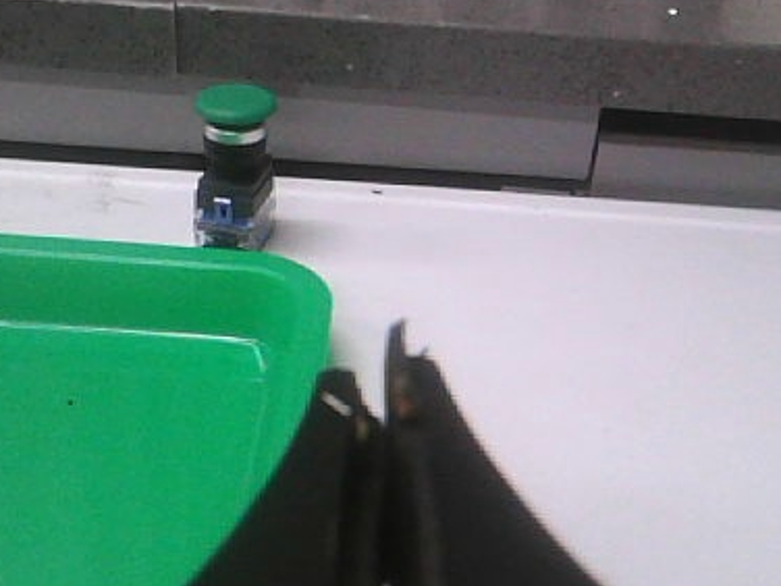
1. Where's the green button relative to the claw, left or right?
Going by the photo, left.
